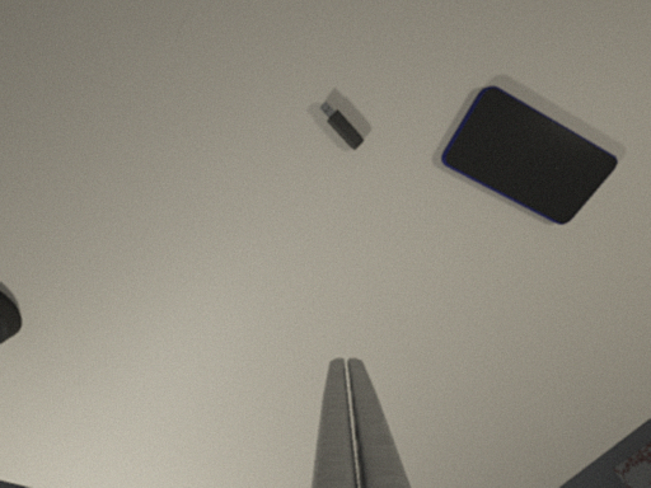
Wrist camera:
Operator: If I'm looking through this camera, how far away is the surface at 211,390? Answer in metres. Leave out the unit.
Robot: 0.394
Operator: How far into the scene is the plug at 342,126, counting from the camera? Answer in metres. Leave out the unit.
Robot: 0.249
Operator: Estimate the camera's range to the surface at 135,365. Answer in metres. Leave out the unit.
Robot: 0.378
